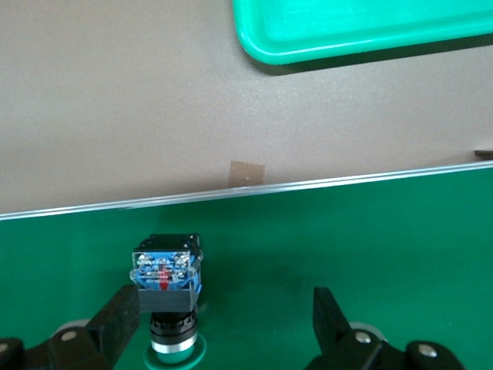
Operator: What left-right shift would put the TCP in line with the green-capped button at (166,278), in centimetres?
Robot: left by 3.6 cm
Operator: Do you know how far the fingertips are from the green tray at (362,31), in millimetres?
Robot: 213 mm
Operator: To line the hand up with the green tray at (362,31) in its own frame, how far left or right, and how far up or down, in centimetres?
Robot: right by 9.9 cm, up by 17.0 cm
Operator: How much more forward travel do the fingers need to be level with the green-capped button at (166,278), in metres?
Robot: 0.006 m
